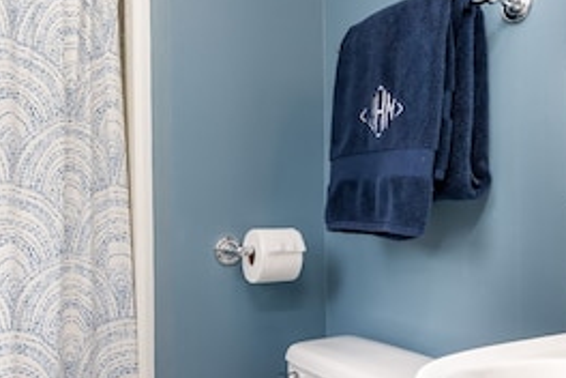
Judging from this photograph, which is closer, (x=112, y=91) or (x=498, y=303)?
(x=498, y=303)

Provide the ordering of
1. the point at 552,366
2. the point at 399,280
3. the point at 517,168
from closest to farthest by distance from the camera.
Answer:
1. the point at 552,366
2. the point at 517,168
3. the point at 399,280

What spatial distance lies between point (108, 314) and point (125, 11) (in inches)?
28.7

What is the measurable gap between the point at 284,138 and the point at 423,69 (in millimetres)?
530

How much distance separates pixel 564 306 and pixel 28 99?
1.20 meters

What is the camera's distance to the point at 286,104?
5.28ft

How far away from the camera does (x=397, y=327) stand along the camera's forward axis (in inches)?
53.7

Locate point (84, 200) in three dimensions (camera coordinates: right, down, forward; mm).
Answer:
(-443, 34, 1539)

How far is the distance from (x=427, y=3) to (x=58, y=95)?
844 millimetres

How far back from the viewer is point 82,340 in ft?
4.96

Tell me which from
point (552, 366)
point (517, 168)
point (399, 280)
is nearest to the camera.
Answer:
point (552, 366)

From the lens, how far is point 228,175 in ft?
5.02

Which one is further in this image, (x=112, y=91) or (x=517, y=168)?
(x=112, y=91)

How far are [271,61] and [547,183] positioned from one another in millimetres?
813

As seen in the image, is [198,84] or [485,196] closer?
[485,196]

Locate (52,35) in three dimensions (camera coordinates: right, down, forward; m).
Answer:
(-0.49, -0.33, 1.52)

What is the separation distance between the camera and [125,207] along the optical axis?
5.15ft

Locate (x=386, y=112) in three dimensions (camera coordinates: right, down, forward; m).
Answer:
(0.21, -0.15, 1.23)

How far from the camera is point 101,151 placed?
5.14ft

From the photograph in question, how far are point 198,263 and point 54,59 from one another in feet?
1.80

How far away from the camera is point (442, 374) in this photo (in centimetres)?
70

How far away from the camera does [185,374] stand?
1451 millimetres

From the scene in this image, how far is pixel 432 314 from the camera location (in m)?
1.26
